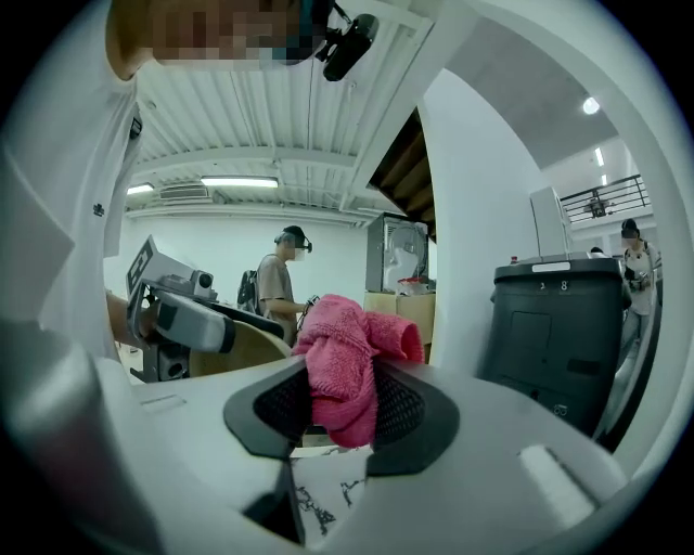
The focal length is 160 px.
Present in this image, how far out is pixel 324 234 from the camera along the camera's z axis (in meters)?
3.465

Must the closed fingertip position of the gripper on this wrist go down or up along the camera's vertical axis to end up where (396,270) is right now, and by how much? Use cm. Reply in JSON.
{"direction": "up", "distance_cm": 8.6}

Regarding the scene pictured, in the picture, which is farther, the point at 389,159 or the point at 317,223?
the point at 317,223

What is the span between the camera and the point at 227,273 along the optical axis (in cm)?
298.0

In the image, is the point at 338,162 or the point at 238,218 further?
the point at 238,218

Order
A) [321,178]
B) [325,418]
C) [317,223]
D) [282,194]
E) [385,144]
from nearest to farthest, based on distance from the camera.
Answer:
1. [325,418]
2. [385,144]
3. [321,178]
4. [282,194]
5. [317,223]

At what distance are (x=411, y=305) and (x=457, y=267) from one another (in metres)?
0.297

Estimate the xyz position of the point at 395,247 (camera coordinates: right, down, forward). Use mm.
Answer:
(513, -271, 1632)

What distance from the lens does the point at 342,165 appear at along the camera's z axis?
6.245 feet

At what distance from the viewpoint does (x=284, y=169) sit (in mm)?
2179

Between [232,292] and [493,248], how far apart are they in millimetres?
3978

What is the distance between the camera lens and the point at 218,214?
2.993 meters

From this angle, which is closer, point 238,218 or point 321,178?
point 321,178

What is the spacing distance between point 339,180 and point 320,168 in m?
0.407

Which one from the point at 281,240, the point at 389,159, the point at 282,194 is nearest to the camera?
the point at 281,240

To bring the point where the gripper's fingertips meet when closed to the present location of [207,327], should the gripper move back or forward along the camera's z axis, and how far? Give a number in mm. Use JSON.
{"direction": "back", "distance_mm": 28}

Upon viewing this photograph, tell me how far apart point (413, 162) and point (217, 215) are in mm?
3948

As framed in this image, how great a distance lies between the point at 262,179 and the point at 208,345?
8.182ft

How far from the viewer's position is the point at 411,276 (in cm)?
160.3

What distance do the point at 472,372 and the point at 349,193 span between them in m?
2.622

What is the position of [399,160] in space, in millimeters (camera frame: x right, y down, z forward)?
(640, -1347, 1655)

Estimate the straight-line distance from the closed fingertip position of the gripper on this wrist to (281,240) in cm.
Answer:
113.3

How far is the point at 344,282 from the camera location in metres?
3.425

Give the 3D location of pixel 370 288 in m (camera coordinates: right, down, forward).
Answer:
(0.287, 0.178, 1.886)

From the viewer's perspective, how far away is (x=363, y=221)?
3.434 metres

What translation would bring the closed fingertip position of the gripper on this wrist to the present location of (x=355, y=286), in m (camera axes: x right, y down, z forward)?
(0.204, 0.225, 3.341)

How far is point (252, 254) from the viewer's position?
310.9 cm
